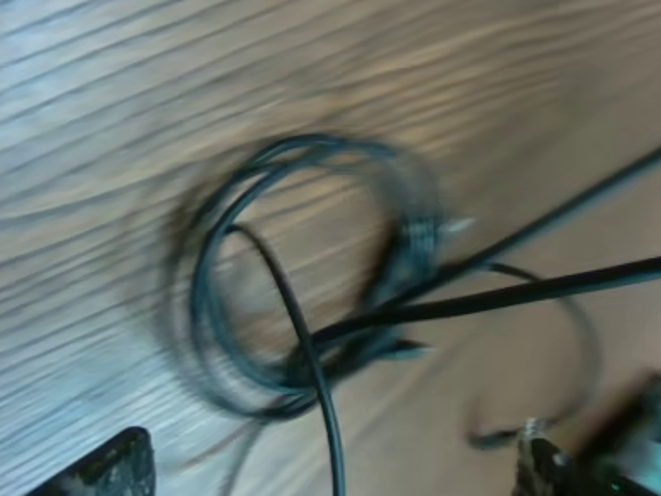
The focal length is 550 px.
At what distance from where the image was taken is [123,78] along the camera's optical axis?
0.190 meters

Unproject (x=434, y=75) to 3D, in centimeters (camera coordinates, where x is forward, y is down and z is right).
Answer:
(27.1, -8.4, 5.1)

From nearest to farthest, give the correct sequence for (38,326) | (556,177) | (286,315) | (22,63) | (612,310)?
1. (22,63)
2. (38,326)
3. (286,315)
4. (556,177)
5. (612,310)

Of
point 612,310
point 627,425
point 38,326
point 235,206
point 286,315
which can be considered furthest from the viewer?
point 627,425

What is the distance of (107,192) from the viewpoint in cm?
19.7

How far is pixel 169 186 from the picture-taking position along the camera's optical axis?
20.9 centimetres

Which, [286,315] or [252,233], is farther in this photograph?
[286,315]

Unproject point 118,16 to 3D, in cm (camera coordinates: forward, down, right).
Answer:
(18.5, -7.6, -7.0)

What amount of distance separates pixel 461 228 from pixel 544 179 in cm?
7.7

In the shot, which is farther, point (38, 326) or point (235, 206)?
point (235, 206)

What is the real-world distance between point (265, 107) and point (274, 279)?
0.241 ft

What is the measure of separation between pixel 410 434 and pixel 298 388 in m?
0.101

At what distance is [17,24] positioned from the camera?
0.170 meters

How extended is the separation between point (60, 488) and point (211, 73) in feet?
0.552

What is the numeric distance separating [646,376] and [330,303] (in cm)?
40.9

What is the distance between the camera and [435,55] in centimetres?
26.8

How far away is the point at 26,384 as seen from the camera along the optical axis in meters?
0.196

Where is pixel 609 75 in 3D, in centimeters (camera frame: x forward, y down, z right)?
(35.7, -11.2, 18.1)

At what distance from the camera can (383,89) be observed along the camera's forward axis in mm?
255

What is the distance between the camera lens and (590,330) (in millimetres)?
430

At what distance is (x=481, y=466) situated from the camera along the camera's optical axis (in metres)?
0.387

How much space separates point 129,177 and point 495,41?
0.199m

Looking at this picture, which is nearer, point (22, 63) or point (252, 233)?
point (22, 63)
